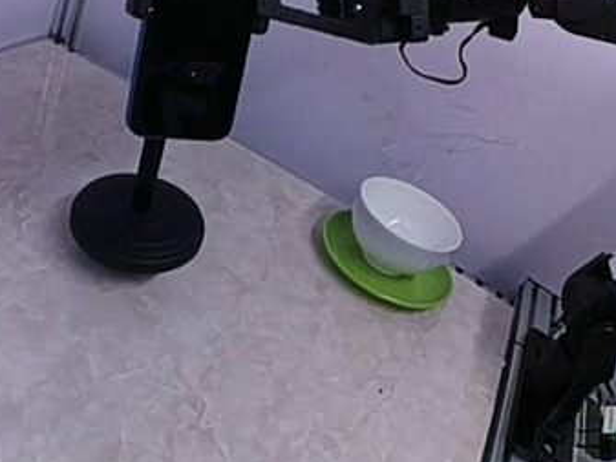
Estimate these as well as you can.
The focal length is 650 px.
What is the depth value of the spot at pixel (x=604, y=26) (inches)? 15.6
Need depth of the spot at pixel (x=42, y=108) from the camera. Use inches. 26.4
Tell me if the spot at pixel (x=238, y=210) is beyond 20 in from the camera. Yes
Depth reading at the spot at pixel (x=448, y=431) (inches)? 20.5
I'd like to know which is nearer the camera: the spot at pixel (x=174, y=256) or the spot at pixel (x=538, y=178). spot at pixel (x=174, y=256)
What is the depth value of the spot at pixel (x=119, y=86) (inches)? 30.6
